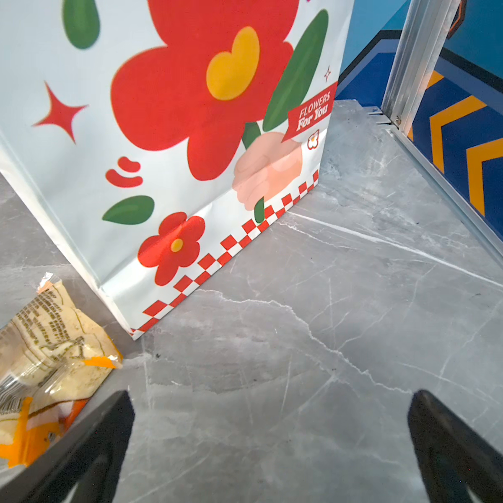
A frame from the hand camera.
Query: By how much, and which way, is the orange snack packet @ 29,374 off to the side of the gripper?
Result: 116 mm left or so.
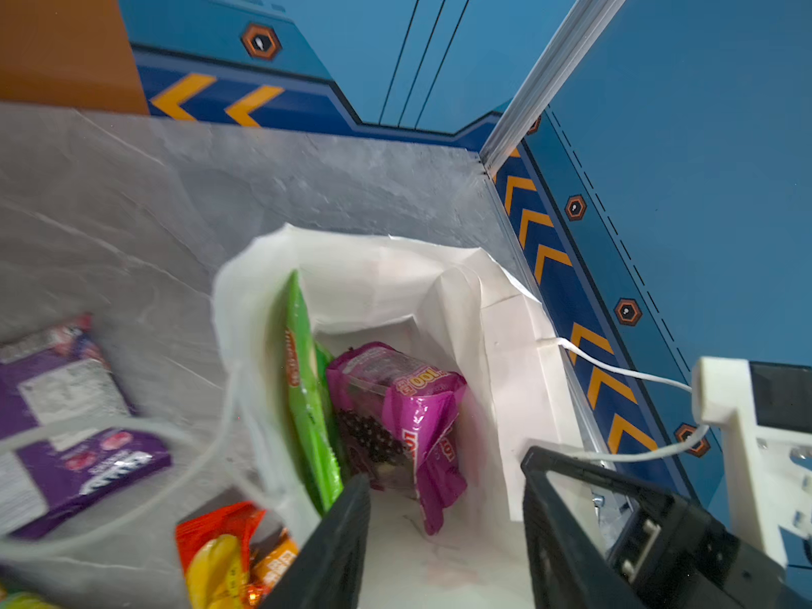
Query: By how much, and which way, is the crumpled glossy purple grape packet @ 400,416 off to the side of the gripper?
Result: 36 mm left or so.
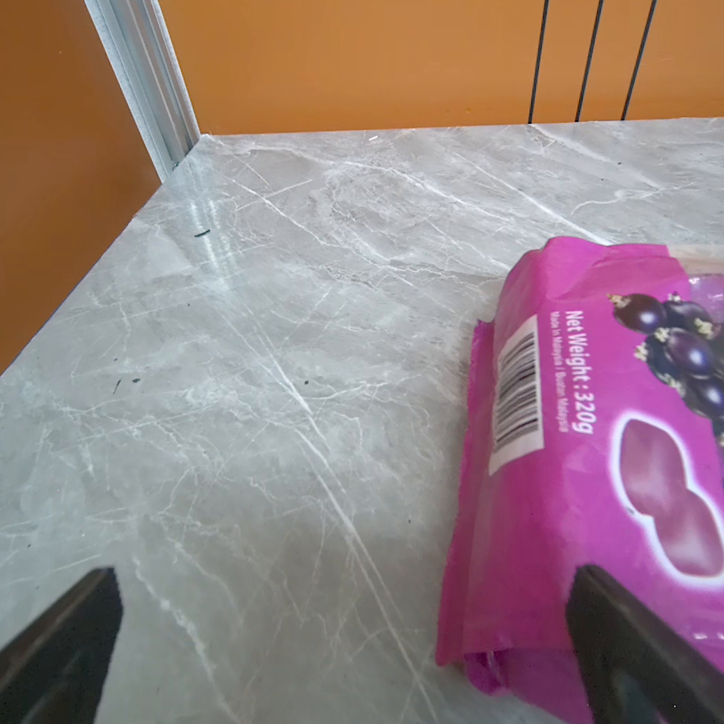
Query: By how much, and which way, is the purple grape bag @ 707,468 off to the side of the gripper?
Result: 95 mm right or so.
